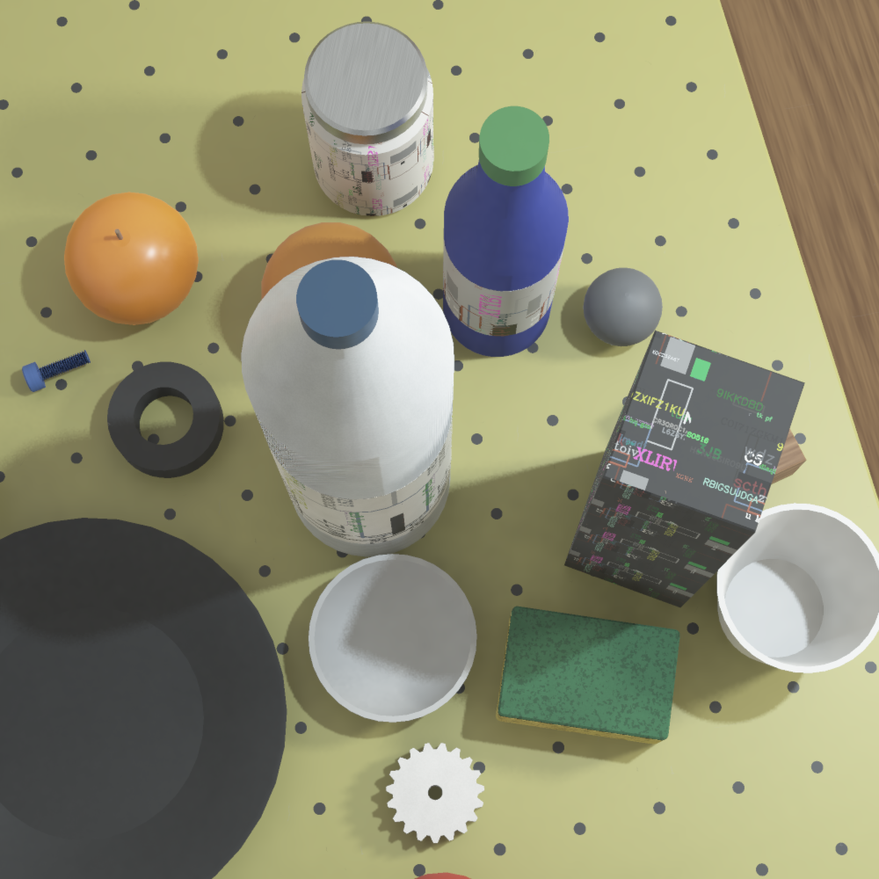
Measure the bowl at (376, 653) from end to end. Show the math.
Actual span ≈ 8.6 cm
Edge pixels: (333, 697), (452, 578)
Apparent span = sqrt((452 - 333)^2 + (697 - 578)^2) = 168 px
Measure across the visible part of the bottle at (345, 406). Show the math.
Actual span ≈ 8.5 cm
Edge pixels: (252, 406), (452, 406)
Apparent span = 452 - 252 = 200 px
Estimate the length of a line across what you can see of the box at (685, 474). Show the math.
Actual span ≈ 6.9 cm
Edge pixels: (607, 446), (764, 503)
Apparent span = sqrt((764 - 607)^2 + (503 - 446)^2) = 167 px
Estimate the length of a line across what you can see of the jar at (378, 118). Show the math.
Actual span ≈ 6.5 cm
Edge pixels: (305, 118), (432, 118)
Apparent span = 432 - 305 = 127 px
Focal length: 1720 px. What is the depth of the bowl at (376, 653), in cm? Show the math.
Distance = focal length * actual span / apparent span = 1720 * 8.6 / 168 = 88.0 cm
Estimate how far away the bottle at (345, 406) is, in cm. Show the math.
Distance = focal length * actual span / apparent span = 1720 * 8.5 / 200 = 73.1 cm
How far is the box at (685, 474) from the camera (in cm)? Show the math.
Distance = focal length * actual span / apparent span = 1720 * 6.9 / 167 = 71.1 cm
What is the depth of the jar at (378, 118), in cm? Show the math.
Distance = focal length * actual span / apparent span = 1720 * 6.5 / 127 = 88.0 cm
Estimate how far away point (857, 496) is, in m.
0.935
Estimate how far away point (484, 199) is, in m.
0.777
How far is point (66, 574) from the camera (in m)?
0.913
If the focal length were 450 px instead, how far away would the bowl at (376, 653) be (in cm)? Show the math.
Distance = focal length * actual span / apparent span = 450 * 8.6 / 168 = 23.0 cm
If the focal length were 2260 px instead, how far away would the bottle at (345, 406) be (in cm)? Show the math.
Distance = focal length * actual span / apparent span = 2260 * 8.5 / 200 = 96.0 cm
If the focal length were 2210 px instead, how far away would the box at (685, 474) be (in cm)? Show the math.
Distance = focal length * actual span / apparent span = 2210 * 6.9 / 167 = 91.3 cm
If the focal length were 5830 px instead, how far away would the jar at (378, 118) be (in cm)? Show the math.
Distance = focal length * actual span / apparent span = 5830 * 6.5 / 127 = 298.4 cm
